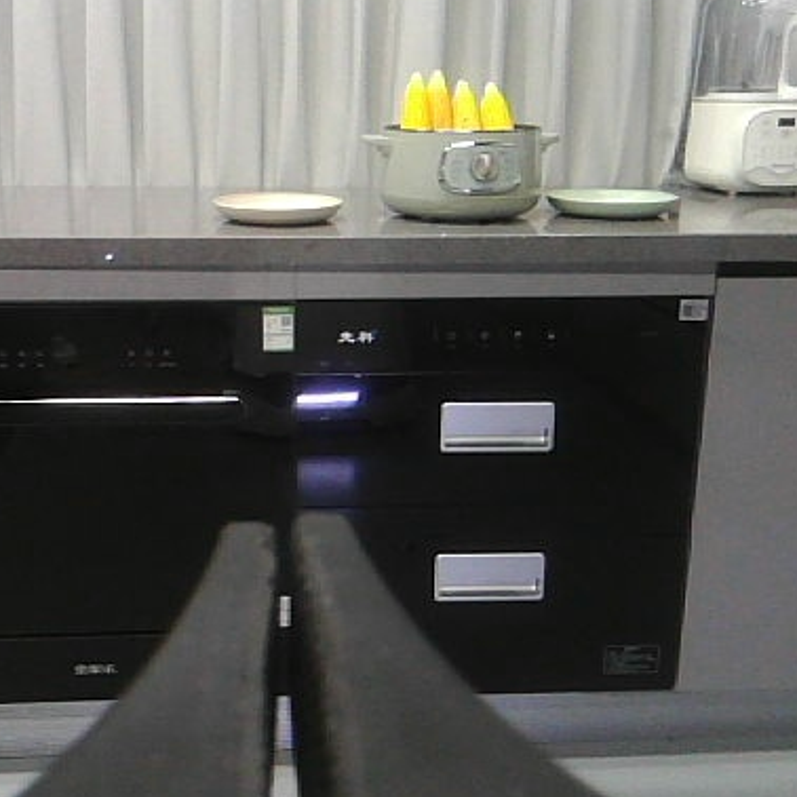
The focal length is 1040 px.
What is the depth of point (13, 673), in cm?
153.0
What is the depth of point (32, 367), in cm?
142.5
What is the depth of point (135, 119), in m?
1.99
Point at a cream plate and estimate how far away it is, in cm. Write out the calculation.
Location: (245, 207)
Edges: (218, 208), (338, 208)
Apparent span = 338 - 218 = 120 px
Actual span ~ 17.3 cm
Distance = focal length * actual span / apparent span = 1040 * 17.3 / 120 = 149.9 cm
